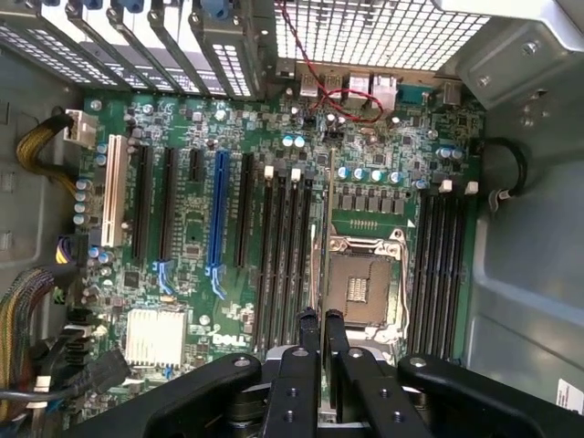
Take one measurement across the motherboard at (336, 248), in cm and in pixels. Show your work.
True span ≈ 30.4 cm
Endpoints: (88, 255), (470, 245)
Apparent span = √((470 − 88)² + (255 − 245)²) = 382 px
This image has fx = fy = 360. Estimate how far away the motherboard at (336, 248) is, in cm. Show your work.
Depth = focal length × true span ÷ apparent span = 360 × 30.4 ÷ 382 = 28.6 cm
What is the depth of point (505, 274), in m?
0.249
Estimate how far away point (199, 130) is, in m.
0.286
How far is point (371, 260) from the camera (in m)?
0.287
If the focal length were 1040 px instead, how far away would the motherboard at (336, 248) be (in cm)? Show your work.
Depth = focal length × true span ÷ apparent span = 1040 × 30.4 ÷ 382 = 82.8 cm
